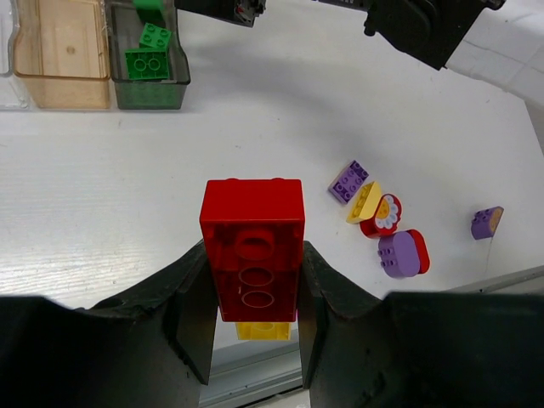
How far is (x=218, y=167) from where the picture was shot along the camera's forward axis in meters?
0.420

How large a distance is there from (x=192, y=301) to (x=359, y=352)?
0.179 ft

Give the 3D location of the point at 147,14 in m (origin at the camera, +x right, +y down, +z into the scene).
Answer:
(-0.154, -0.238, 0.408)

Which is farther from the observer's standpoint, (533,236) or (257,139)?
(533,236)

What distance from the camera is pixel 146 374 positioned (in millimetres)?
63

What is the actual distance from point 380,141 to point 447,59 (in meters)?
0.272

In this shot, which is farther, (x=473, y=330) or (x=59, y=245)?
(x=59, y=245)

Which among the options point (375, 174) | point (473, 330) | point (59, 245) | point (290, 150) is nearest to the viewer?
point (473, 330)

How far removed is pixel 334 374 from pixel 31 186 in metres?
0.384

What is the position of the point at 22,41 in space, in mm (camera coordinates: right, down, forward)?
(-243, -162, 322)

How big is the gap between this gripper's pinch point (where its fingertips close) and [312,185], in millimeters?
325

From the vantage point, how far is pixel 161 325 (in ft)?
0.222

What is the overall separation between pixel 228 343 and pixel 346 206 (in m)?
0.242

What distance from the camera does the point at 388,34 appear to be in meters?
0.266

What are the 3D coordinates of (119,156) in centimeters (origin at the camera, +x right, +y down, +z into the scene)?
(-17.4, -5.7, 37.9)

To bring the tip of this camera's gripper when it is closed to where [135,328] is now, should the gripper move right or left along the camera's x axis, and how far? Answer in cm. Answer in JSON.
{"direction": "left", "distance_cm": 1.7}

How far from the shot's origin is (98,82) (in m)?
0.332

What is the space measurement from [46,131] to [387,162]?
1.504 feet

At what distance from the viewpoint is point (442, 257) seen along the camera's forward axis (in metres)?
0.521

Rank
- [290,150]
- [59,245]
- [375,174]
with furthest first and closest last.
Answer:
1. [375,174]
2. [290,150]
3. [59,245]

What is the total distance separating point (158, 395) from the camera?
73mm

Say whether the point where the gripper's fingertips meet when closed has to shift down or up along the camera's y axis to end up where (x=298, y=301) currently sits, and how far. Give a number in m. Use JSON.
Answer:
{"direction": "down", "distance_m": 0.018}

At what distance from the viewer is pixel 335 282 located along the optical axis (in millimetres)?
91

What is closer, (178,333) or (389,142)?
(178,333)

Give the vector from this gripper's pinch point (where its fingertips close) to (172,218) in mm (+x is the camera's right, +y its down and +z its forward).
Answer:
(-108, -4, 235)

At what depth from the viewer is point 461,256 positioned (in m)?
0.538

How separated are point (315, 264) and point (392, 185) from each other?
0.449 metres
